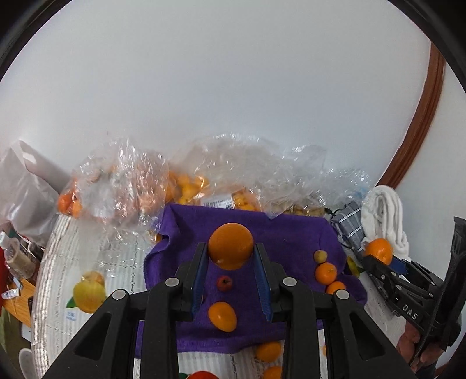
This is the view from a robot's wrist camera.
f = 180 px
Operator: Pulled directly away from the camera, would the smooth orange fruit at (230, 245) lead the way ahead of the dull yellow-green fruit at (321, 254)?
A) yes B) no
Robot: B) no
Operator: Would a stick that only spans the distance from the camera to the smooth orange fruit at (230, 245) be long enough to touch the dull yellow-green fruit at (321, 254) from the camera?
A) yes B) no
Robot: B) no
Operator: After turning the image a quarter turn counterclockwise, would the dull yellow-green fruit at (321, 254) sit above or below the smooth orange fruit at (230, 245)?
A) above B) below
Robot: A) above
Operator: If a vertical line is drawn on the image halfway between the dull yellow-green fruit at (321, 254) and the smooth orange fruit at (230, 245), is the smooth orange fruit at (230, 245) to its left or right?
A) left B) right
Robot: A) left
